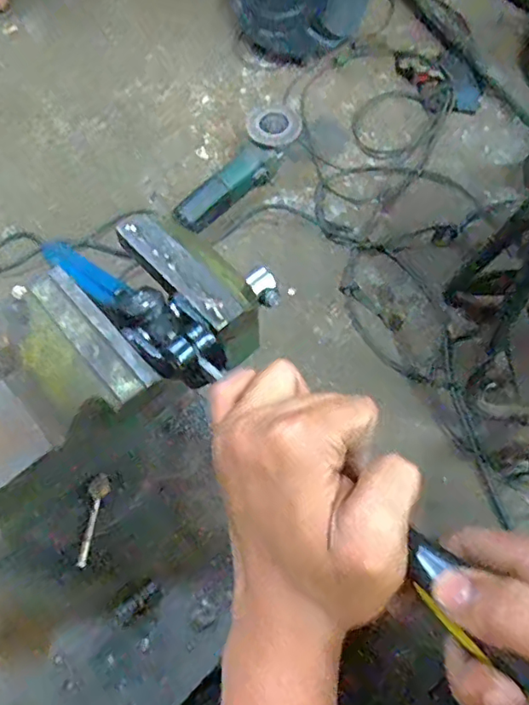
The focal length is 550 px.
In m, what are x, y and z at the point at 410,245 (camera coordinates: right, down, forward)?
(0.253, -0.185, 0.948)

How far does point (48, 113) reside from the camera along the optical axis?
1.078 metres

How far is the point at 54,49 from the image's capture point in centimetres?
118.0

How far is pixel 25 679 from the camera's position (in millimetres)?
368

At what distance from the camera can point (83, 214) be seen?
97.5cm

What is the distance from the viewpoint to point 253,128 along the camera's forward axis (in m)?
0.952

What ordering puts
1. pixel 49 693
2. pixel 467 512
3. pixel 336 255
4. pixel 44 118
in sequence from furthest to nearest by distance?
pixel 44 118 > pixel 336 255 > pixel 467 512 > pixel 49 693

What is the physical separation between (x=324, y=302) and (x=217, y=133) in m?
0.423

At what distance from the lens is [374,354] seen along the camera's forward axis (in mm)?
879

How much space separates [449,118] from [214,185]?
499 millimetres

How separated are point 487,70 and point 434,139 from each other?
195mm

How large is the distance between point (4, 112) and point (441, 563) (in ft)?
3.965

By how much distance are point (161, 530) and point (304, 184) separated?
77.6 centimetres

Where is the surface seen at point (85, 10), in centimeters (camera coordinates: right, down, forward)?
(-39.3, -75.1, 120.0)

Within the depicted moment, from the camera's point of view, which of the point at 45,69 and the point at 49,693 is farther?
the point at 45,69

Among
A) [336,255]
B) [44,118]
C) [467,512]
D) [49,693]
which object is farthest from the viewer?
[44,118]

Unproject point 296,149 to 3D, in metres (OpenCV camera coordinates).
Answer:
(0.059, -0.383, 1.030)

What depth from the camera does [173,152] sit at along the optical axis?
1050 mm

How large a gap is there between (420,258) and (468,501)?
40.6 cm

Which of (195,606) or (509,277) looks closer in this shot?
(195,606)

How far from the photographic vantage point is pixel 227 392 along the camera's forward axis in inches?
10.64

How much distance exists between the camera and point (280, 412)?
0.244 metres

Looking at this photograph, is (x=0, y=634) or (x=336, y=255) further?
(x=336, y=255)
